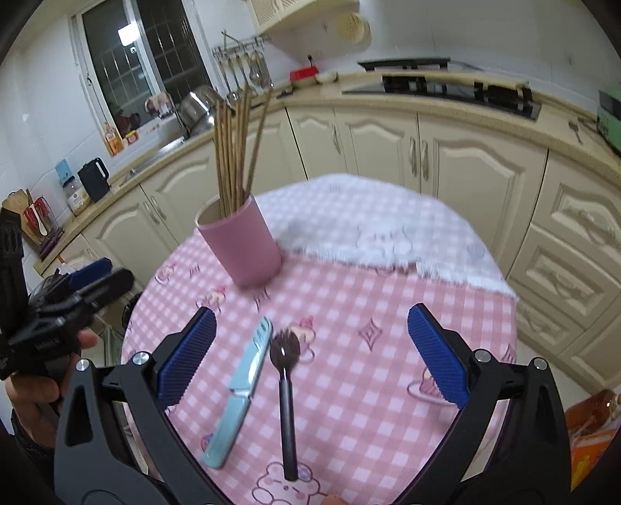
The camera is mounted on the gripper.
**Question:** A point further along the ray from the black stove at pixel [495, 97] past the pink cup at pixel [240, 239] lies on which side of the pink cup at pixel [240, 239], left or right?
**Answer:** left

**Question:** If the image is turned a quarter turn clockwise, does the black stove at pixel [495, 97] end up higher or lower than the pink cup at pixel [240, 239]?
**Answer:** lower

